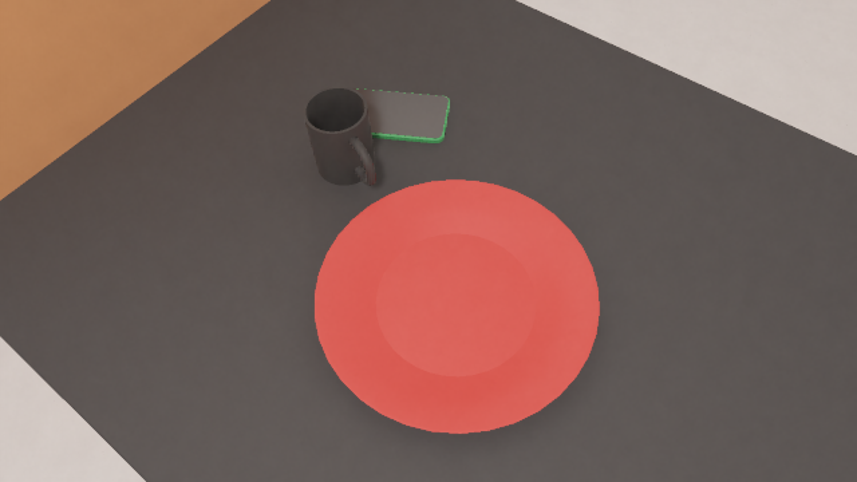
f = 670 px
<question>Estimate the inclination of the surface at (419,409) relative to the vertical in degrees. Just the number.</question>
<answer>72</answer>
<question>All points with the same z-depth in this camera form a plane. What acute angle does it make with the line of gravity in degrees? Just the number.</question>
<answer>57</answer>
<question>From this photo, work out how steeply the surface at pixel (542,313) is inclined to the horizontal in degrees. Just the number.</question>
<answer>17</answer>
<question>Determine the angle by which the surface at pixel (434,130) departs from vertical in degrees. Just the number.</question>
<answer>89</answer>
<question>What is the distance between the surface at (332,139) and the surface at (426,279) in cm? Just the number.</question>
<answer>16.6</answer>
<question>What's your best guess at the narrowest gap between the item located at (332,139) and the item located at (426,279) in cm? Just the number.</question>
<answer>1.7</answer>
